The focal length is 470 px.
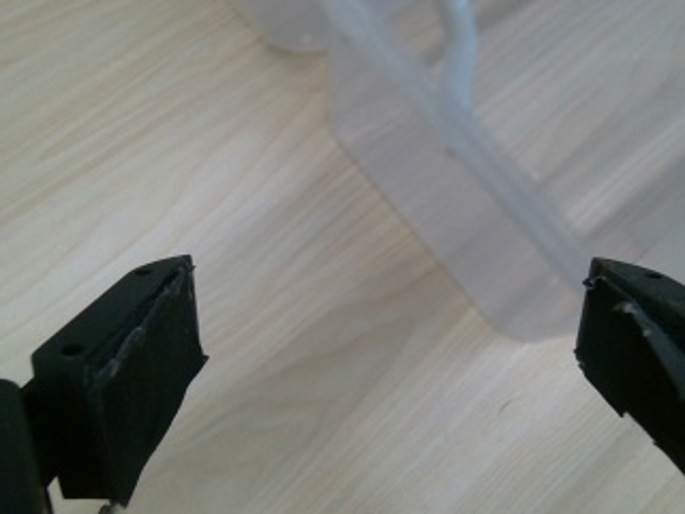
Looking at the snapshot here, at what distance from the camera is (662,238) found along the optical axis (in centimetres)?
24.6

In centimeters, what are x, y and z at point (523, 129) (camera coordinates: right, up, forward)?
(10.2, 7.2, 26.0)

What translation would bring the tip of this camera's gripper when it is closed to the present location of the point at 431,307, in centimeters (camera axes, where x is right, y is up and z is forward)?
(3.3, -1.7, 11.5)

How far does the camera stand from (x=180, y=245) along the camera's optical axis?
0.756 ft

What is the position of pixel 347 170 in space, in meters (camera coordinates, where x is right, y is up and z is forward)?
(0.003, 0.046, 0.247)

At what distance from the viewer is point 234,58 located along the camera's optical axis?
0.262 metres

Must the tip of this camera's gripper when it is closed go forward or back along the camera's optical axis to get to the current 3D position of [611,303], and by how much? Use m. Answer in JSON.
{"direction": "back", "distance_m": 0.031}

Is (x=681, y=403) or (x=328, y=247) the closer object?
(x=681, y=403)

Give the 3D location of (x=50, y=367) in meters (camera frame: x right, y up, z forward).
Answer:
(-0.039, -0.015, 0.062)

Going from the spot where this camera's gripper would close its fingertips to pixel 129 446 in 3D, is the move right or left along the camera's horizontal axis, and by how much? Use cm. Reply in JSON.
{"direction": "left", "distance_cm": 4.3}

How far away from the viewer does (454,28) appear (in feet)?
0.907

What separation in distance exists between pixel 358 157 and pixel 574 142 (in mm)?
123

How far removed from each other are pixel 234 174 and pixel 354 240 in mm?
71

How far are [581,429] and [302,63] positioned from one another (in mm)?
239

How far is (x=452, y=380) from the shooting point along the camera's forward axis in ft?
0.720

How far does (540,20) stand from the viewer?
282 millimetres

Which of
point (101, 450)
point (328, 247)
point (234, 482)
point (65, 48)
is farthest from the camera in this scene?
point (65, 48)

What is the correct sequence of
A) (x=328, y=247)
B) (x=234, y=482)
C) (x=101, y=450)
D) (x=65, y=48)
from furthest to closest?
(x=65, y=48) → (x=328, y=247) → (x=234, y=482) → (x=101, y=450)

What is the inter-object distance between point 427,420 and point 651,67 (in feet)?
0.818

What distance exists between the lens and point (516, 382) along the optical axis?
221 mm

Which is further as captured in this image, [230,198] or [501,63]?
[501,63]

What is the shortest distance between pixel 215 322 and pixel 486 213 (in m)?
0.149

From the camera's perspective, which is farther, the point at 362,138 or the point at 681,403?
the point at 362,138

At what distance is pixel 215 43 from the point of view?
26.4 cm

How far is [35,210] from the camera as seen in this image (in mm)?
231

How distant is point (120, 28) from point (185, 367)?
0.817 feet

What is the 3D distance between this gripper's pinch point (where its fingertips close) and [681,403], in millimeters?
62
